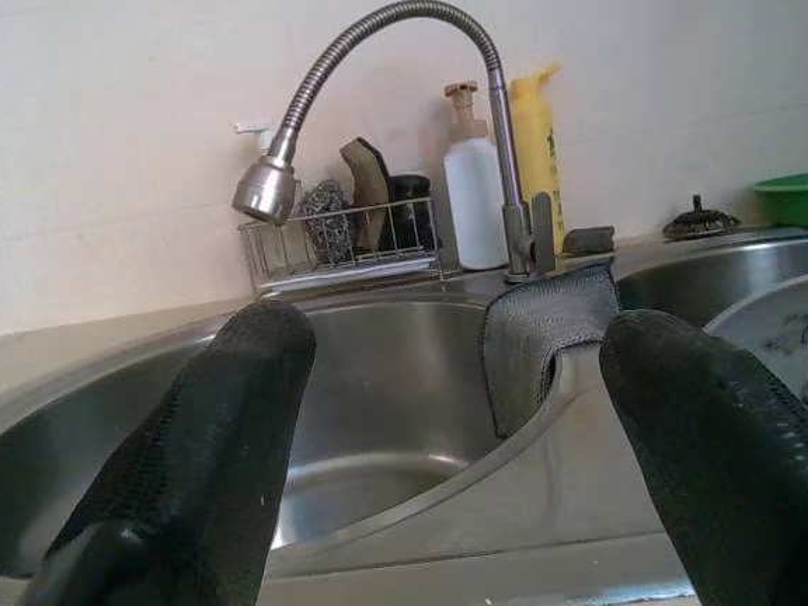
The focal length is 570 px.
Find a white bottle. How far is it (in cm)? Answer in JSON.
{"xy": [472, 163], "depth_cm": 57.8}
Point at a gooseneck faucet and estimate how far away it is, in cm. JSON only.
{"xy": [264, 195], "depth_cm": 40.5}
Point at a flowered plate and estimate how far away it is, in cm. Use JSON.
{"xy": [803, 326], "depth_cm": 31.7}
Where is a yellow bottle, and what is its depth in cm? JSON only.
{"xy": [532, 114], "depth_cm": 58.7}
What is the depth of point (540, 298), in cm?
45.9
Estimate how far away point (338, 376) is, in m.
0.567
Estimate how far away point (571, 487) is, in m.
0.211
